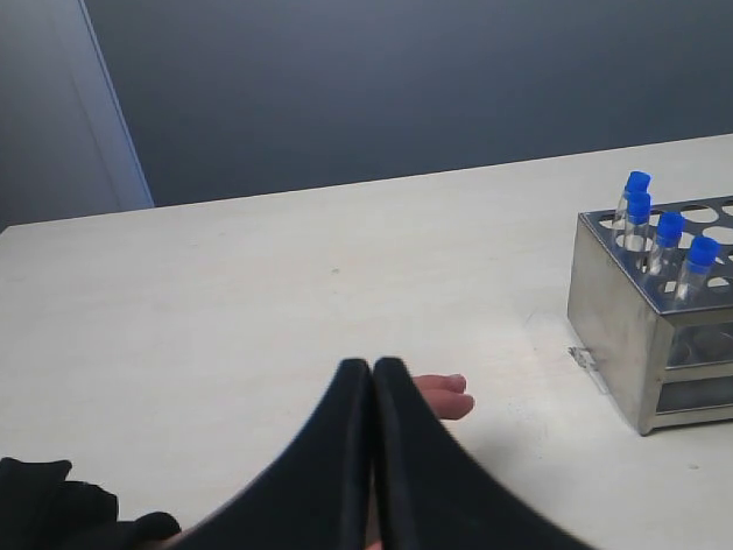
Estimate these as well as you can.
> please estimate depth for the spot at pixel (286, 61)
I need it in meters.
0.897 m
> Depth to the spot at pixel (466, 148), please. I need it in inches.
39.2 in
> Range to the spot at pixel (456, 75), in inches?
36.2 in
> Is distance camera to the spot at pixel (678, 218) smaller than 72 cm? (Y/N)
Y
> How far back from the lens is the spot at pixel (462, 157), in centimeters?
100.5 cm
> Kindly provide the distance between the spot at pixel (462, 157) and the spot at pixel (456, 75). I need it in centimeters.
14.7 cm
